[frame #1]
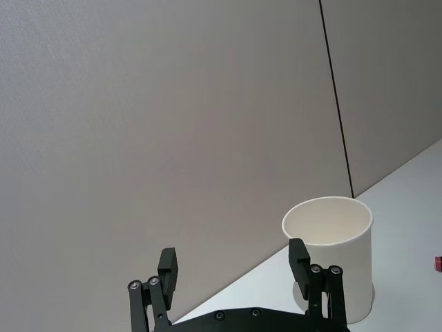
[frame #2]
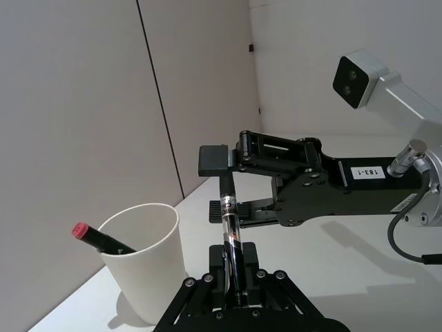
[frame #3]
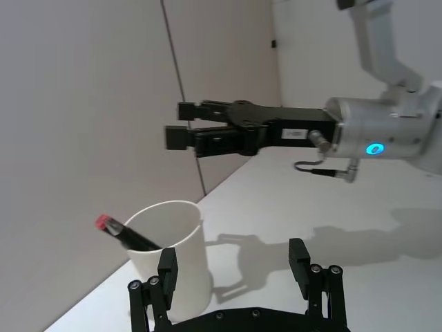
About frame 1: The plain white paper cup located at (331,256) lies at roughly 0.242m from the camera.
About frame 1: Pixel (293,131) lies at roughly 0.415m from the camera.
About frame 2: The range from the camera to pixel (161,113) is 0.479m.
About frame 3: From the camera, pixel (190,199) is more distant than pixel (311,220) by 0.084m.
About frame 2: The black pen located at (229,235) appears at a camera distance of 0.164m.
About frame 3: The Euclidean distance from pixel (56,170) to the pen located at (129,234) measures 0.138m.
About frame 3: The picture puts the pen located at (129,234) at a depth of 0.257m.
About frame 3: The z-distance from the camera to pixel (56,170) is 0.320m.
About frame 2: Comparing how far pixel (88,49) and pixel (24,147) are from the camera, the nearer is pixel (24,147).
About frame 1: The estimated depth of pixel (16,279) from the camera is 0.268m.
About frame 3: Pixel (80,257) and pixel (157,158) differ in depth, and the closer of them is pixel (80,257).
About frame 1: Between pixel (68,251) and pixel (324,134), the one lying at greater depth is pixel (324,134).
